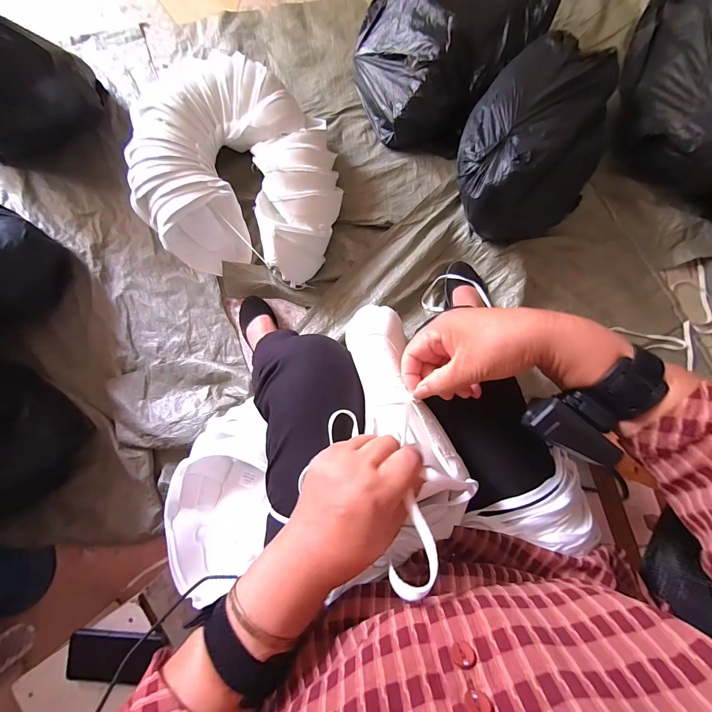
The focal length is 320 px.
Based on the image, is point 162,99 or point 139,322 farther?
point 139,322

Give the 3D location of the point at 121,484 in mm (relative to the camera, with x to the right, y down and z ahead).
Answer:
(-567, 312, 778)

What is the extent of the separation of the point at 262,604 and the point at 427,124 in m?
0.983

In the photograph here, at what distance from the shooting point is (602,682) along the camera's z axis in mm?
157

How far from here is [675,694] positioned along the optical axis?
0.151 m

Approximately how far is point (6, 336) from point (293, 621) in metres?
0.939

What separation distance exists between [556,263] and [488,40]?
52.3 centimetres

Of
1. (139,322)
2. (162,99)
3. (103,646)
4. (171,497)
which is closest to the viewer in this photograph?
(171,497)

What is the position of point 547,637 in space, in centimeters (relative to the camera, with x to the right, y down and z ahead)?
(10.8, 15.8, 18.1)

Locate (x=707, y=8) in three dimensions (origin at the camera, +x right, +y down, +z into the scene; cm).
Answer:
(77.9, -77.1, 71.3)

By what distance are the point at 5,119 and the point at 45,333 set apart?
48.9cm

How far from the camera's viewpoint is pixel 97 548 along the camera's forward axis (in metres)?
0.797

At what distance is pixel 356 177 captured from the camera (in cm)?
84.6

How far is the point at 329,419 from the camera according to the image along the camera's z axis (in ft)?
1.063

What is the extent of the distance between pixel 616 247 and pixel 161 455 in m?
1.281

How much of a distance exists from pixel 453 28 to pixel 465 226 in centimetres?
40.3

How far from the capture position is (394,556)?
30.0 cm

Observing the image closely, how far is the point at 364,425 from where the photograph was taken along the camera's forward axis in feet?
1.091

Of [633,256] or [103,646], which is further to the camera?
[633,256]

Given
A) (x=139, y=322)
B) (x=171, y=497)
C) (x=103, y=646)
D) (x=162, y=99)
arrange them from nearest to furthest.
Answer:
(x=171, y=497)
(x=103, y=646)
(x=162, y=99)
(x=139, y=322)

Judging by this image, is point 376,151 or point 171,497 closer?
point 171,497

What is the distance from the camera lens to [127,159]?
0.741 meters

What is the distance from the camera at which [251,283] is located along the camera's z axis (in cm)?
82.0
